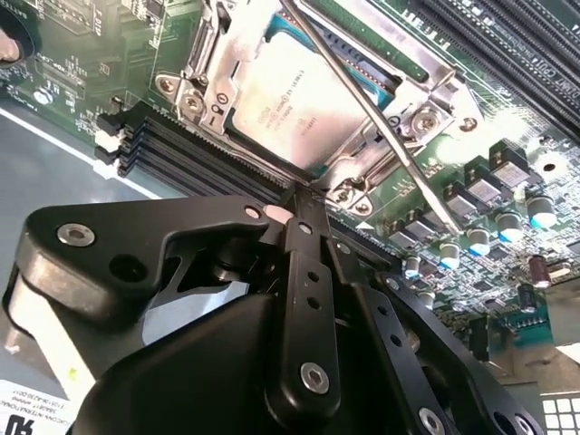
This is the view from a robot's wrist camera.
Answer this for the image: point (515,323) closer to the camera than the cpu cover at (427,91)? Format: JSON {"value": false}
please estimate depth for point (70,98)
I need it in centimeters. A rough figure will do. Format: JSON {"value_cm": 16}
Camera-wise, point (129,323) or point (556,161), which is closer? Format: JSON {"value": "point (129,323)"}
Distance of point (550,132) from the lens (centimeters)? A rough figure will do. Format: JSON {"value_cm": 11}
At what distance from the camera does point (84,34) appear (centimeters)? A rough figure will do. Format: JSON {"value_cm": 13}
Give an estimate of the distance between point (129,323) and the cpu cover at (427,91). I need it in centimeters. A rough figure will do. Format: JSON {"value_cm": 10}
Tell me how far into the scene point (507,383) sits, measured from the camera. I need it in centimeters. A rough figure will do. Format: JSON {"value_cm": 18}
